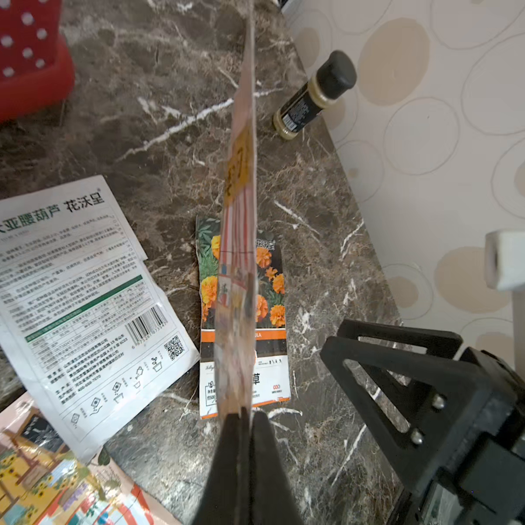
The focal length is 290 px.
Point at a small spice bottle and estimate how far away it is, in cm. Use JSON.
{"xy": [334, 79], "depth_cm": 31.7}
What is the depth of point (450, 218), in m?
0.451
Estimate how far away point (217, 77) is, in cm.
35.3
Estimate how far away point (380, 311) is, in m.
0.456
